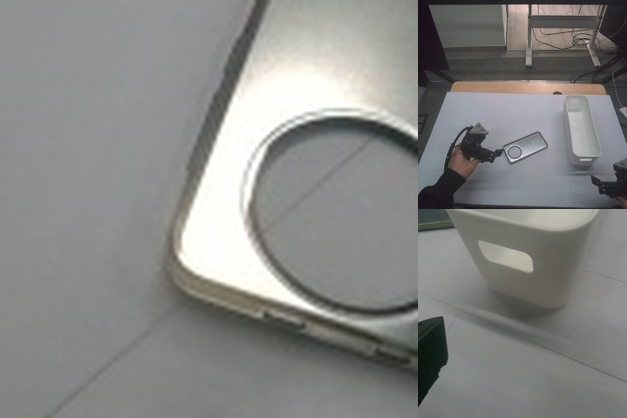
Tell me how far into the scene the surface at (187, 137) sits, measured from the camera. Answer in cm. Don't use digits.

twenty-one centimetres

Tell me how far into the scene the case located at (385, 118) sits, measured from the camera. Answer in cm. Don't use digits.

twenty-one centimetres

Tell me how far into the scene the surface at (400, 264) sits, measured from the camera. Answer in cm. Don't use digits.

twenty centimetres

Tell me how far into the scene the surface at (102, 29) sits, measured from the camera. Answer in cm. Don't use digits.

twenty-two centimetres

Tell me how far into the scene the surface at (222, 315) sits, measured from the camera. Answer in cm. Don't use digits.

nineteen centimetres

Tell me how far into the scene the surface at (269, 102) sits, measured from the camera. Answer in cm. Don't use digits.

twenty-one centimetres

